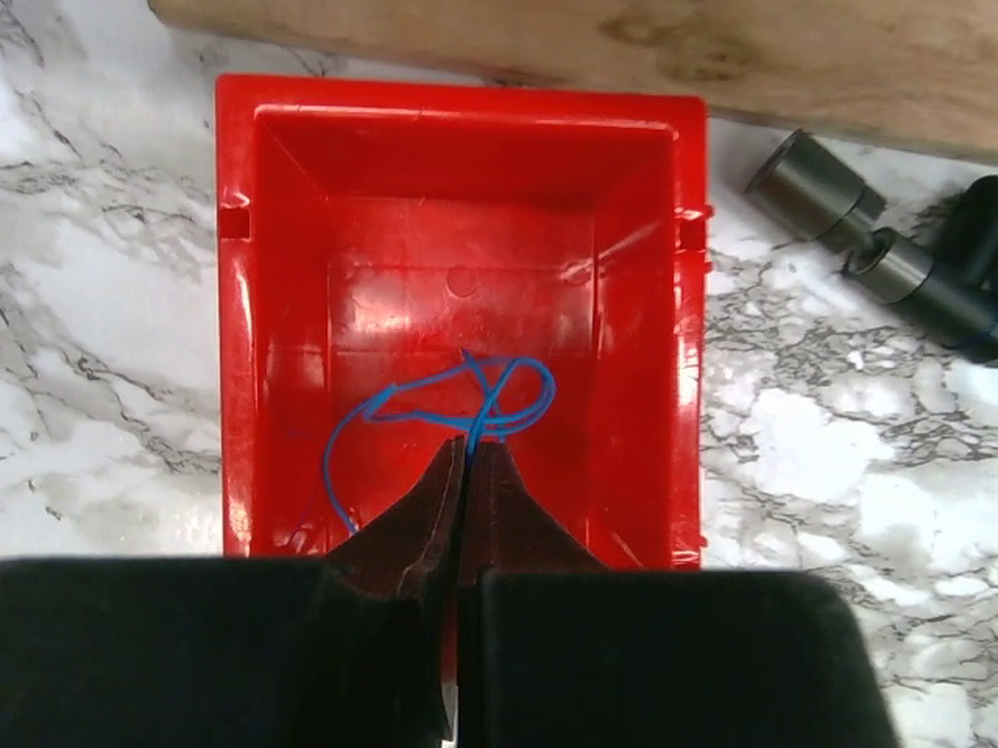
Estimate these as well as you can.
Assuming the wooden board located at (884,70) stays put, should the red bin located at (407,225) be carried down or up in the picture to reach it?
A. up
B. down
A.
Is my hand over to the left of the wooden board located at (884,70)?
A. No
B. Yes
B.
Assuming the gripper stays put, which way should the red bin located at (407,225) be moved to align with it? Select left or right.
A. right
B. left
A.
